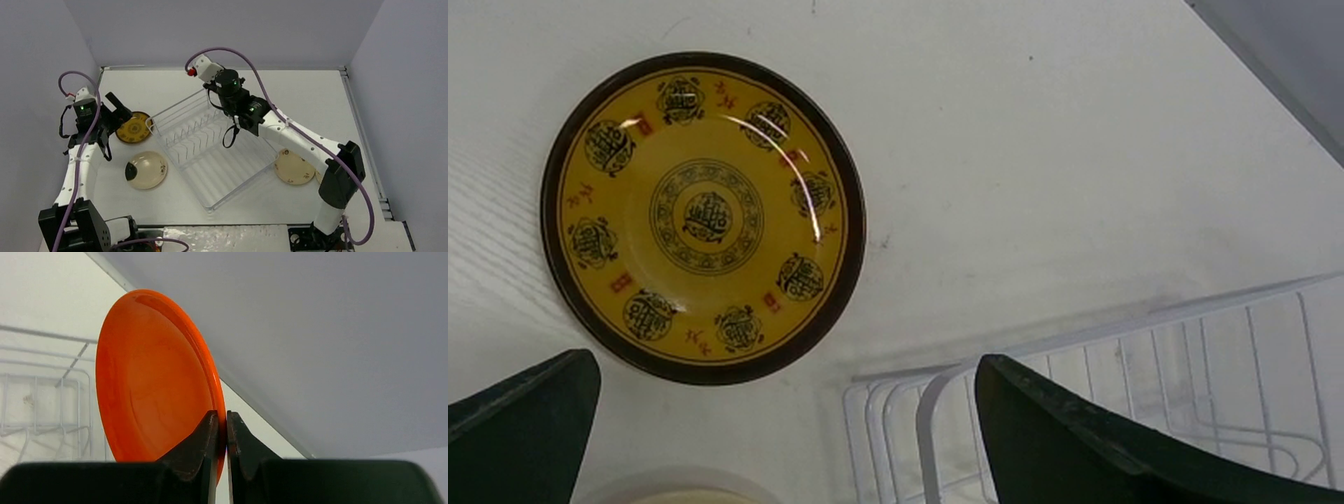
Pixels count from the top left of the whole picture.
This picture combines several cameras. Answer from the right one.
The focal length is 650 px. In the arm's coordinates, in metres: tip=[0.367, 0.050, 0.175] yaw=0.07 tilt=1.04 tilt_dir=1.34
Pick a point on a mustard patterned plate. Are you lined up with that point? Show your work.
Mustard patterned plate: at (702, 215)
Where the gripper would land if lowered vertically: (649, 354)
Offset right in the image ≈ 0.024 m
Offset up in the image ≈ 0.065 m
Image right, in the arm's axes = (cos(yaw), sin(yaw)) = (cos(0.07), sin(0.07)) = (0.998, 0.070)
Image up, in the arm's axes = (-sin(yaw), cos(yaw)) = (-0.070, 0.998)
Move = offset right · image right + offset up · image up = 0.024 · (0.998, 0.070) + 0.065 · (-0.070, 0.998) = (0.019, 0.067) m
Target = tip + move = (0.367, 0.050) + (0.019, 0.067) = (0.386, 0.117) m
Distance to move = √(0.019² + 0.067²) = 0.070 m
Lined up (within 0.02 m)? 0.070 ≥ 0.02, so no
